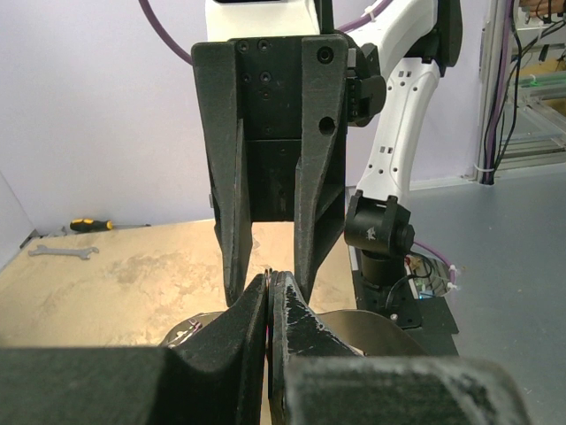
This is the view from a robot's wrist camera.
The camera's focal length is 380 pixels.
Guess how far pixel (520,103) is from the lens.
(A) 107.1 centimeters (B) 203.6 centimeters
(A) 107.1 centimeters
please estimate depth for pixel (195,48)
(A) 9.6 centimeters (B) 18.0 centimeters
(B) 18.0 centimeters
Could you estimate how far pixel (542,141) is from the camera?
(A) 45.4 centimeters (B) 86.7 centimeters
(B) 86.7 centimeters
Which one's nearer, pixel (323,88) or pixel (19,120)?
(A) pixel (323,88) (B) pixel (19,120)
(A) pixel (323,88)
